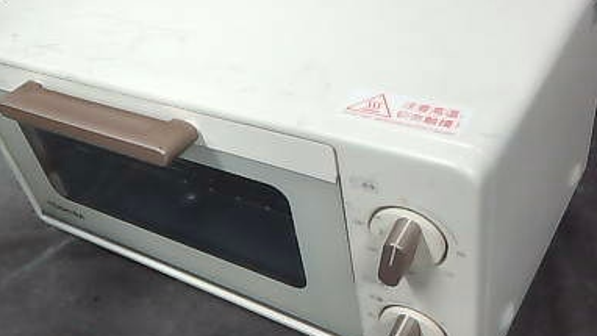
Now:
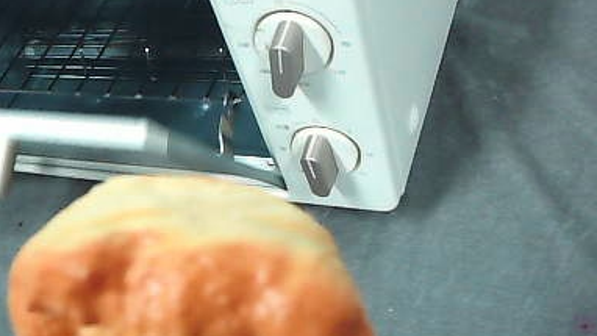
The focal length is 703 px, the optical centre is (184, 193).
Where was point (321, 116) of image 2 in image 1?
[418, 302]
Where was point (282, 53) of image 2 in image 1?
[396, 251]
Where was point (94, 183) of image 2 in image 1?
[174, 276]
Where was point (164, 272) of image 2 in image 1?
moved
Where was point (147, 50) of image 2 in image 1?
hidden
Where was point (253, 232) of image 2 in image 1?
moved
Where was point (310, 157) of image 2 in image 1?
out of view
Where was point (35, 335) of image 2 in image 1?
moved
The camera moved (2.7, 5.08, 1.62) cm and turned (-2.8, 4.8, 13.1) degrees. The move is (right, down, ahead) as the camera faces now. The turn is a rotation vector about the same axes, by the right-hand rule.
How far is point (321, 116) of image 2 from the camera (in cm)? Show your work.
Same point in image 1: (418, 302)
Lens distortion: small
With the camera's turn undone = (418, 302) rotated by (2.8, -4.8, -13.1) degrees = (368, 218)
Disparity in y = 218 - 116 = 102 px
Pixels from centre = 218 - 193 = 25 px
Depth = (focal length * move down - pixels from centre * move ahead) / disparity = (703 * 5.08 - 25 * 1.62) / 102 = (3571.24 - 40.5) / 102 = 3530.74 / 102 = 34.6 cm
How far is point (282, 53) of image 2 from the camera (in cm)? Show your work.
Same point in image 1: (396, 251)
Lens distortion: small
With the camera's turn undone = (396, 251) rotated by (2.8, -4.8, -13.1) degrees = (337, 174)
Disparity in y = 174 - 53 = 121 px
Pixels from centre = 174 - 193 = -19 px
Depth = (focal length * move down - pixels from centre * move ahead) / disparity = (703 * 5.08 - (-19) * 1.62) / 121 = (3571.24 - (-30.78)) / 121 = 3602.02 / 121 = 29.8 cm
